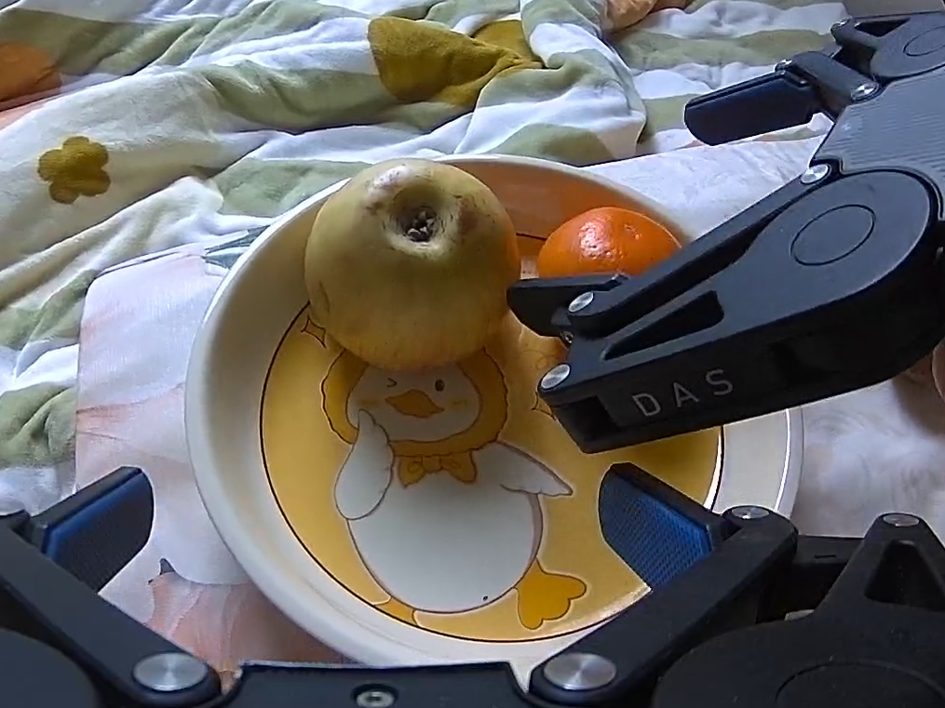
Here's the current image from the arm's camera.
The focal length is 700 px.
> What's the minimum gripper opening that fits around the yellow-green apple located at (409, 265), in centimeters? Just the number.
6.8
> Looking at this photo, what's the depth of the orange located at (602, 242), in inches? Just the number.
8.5
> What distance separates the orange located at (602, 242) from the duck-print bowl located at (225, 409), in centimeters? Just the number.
13.1
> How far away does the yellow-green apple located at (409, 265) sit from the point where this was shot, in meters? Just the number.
0.201
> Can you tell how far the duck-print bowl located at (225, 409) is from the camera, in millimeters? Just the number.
210
